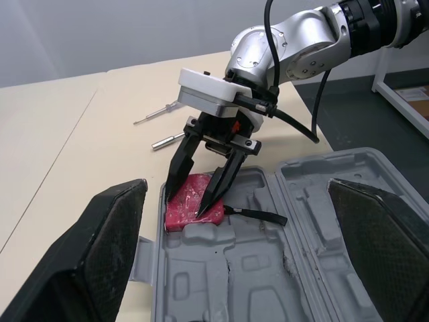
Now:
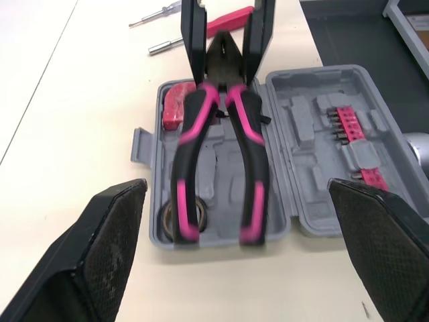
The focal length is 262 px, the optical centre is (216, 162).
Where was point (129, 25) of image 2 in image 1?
[134, 123]
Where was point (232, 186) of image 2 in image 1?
[250, 305]
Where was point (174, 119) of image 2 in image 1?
[178, 222]
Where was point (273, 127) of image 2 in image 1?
[291, 226]
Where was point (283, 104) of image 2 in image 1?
[297, 196]
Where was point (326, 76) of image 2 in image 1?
[339, 161]
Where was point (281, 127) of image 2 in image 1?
[300, 224]
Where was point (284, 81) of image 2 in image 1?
[294, 169]
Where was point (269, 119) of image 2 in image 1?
[286, 218]
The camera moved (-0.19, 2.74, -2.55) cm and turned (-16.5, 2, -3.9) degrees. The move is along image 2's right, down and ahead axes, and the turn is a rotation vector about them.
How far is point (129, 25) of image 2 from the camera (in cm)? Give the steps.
Same point in image 1: (134, 123)
Lens distortion: small
Corrected for the turn = (134, 123) rotated by (16.5, -2, 3.9) degrees = (121, 32)
Disparity in x = 121 - 129 = -8 px, too small to triangulate
Estimated depth ≈ 41.1 cm
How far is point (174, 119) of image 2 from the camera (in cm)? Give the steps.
Same point in image 1: (178, 222)
Lens distortion: small
Corrected for the turn = (178, 222) rotated by (16.5, -2, 3.9) degrees = (168, 143)
Disparity in y = 143 - 119 = 24 px
Pixels from centre = 143 - 162 = -19 px
Depth = (focal length × move down - pixels from centre × move ahead) / disparity = (262 × 2.74 - (-19) × (-2.55)) / 24 = (717.88 - 48.45) / 24 = 669.43 / 24 = 27.9 cm
